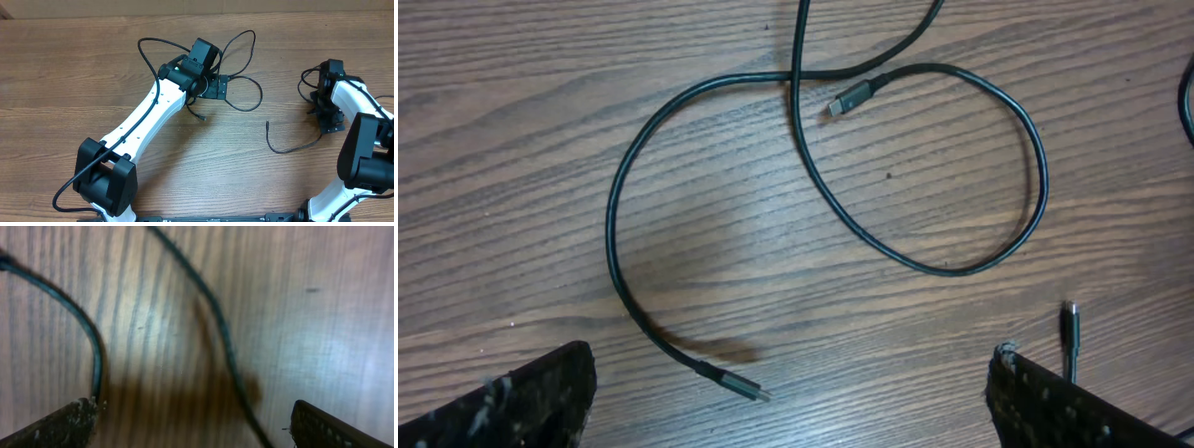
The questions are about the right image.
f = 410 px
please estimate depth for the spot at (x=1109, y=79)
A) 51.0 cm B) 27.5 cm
B)

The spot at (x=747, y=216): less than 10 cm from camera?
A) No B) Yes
A)

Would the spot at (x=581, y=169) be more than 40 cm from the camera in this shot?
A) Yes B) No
B)

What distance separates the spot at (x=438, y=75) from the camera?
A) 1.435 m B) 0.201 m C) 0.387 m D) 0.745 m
B)

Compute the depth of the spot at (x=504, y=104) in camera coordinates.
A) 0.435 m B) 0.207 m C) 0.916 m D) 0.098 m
B)

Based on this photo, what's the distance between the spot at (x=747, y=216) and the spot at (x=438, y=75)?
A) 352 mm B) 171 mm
B)

